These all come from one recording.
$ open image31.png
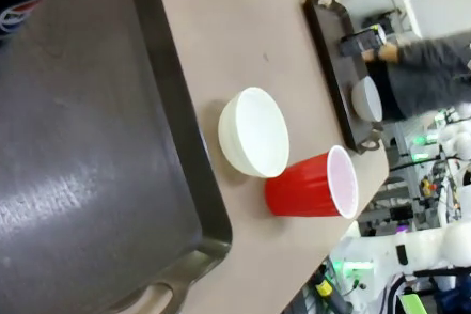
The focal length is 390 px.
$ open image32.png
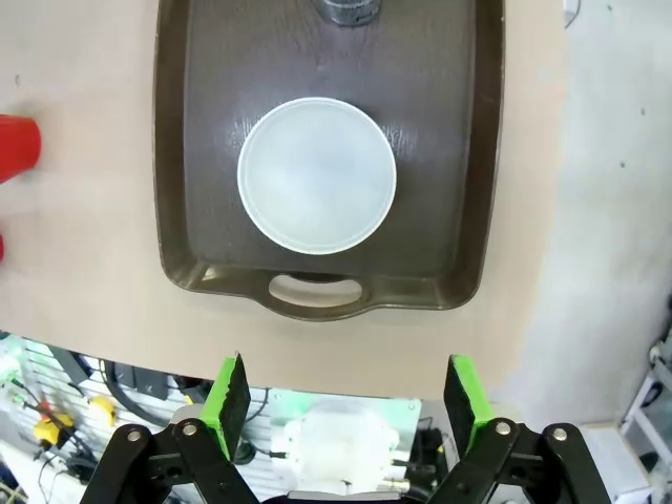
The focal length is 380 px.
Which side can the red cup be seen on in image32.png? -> left
